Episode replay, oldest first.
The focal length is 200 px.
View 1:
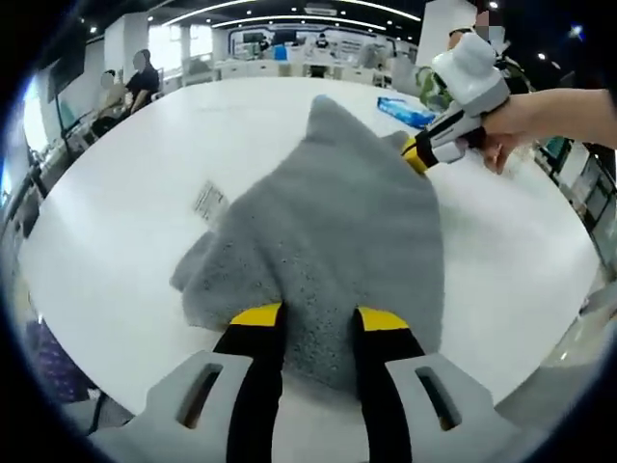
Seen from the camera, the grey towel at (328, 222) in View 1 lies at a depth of 16.8 centimeters.
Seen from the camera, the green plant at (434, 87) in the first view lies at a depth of 41.0 centimeters.
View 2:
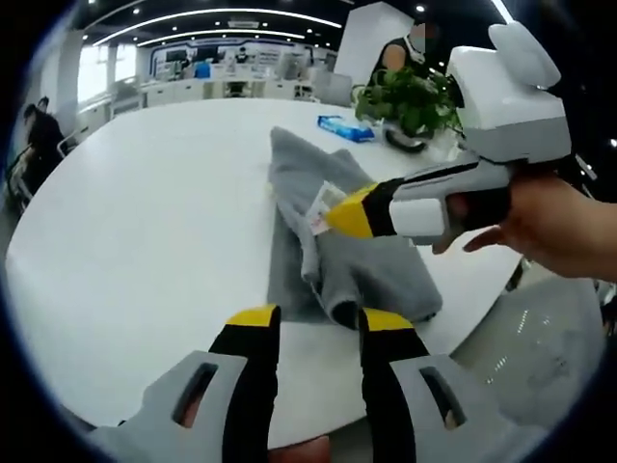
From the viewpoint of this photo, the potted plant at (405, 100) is 50.2 centimeters away.
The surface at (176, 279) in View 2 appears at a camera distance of 15.6 centimeters.
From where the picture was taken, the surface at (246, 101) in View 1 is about 46.2 centimeters away.
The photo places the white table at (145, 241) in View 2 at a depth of 17.3 centimeters.
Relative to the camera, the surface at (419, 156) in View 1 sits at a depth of 20.9 centimeters.
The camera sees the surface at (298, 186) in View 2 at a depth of 28.0 centimeters.
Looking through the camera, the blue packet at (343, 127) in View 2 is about 57.0 centimeters away.
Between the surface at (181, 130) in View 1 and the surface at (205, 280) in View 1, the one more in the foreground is the surface at (205, 280) in View 1.
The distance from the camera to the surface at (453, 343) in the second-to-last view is 10.9 centimeters.
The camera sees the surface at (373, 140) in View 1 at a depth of 22.8 centimeters.
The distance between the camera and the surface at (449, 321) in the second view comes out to 17.8 centimeters.
